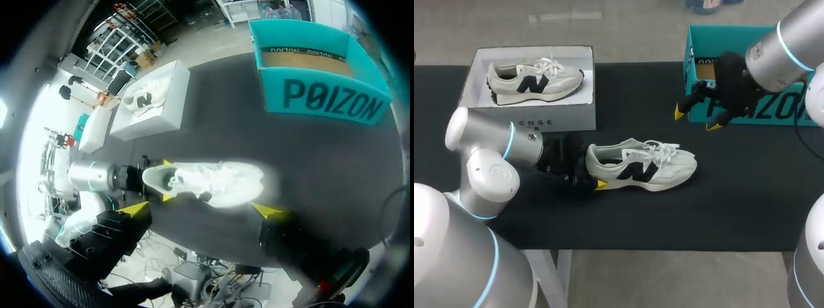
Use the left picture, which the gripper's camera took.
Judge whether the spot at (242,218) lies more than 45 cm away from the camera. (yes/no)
no
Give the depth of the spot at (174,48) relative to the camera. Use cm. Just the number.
226.4
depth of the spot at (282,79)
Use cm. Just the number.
19.8
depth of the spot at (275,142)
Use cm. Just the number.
30.1
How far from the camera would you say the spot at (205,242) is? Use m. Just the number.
0.317
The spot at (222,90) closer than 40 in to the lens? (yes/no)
yes
